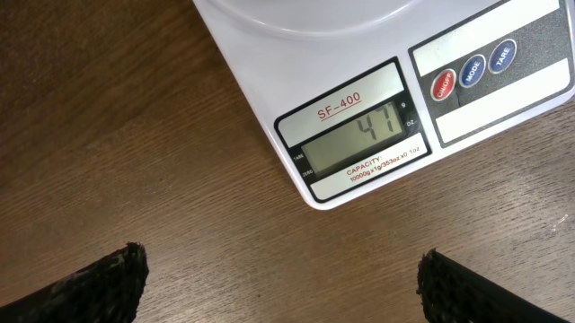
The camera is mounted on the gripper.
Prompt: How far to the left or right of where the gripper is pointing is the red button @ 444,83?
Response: right by 7.8 centimetres

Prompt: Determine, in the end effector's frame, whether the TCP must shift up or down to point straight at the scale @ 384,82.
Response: up

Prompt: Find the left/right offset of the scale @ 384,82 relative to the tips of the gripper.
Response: right by 4.8 centimetres

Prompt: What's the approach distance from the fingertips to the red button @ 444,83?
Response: 7.5 centimetres

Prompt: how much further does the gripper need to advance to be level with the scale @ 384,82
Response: 7.5 centimetres

